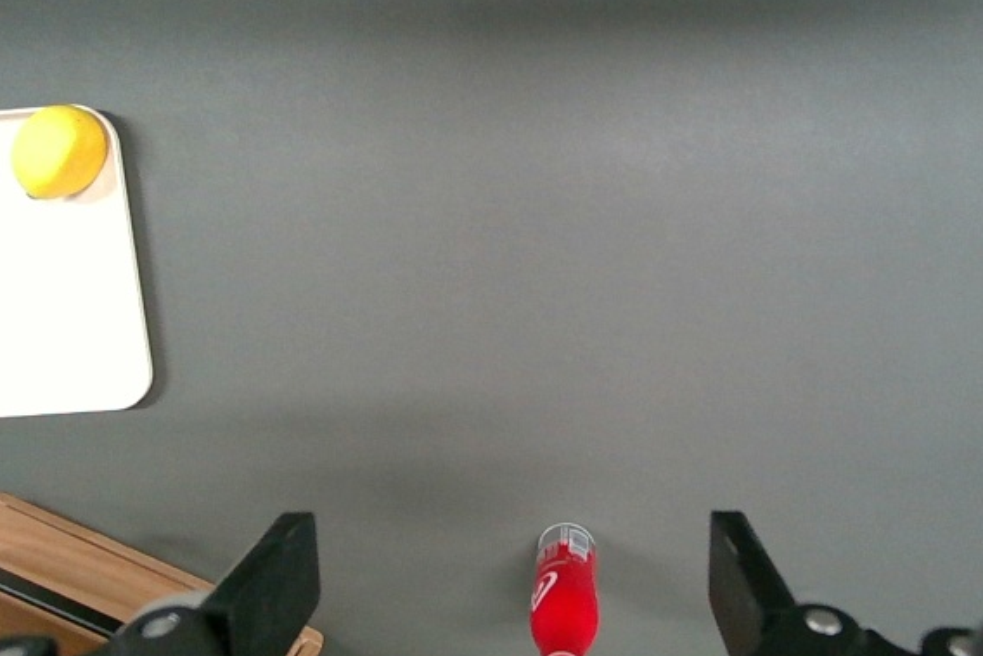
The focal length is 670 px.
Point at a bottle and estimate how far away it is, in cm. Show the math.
Pixel: (565, 596)
Edges: (532, 616), (597, 616)
Size in pixels = 597 − 532 = 65 px
Physical size ≈ 4.9 cm
Distance from the camera = focal length × physical size / size in pixels = 670 × 4.9 / 65 = 50.5 cm
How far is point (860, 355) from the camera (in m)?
0.580
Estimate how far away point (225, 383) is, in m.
0.591
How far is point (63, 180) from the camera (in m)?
0.532
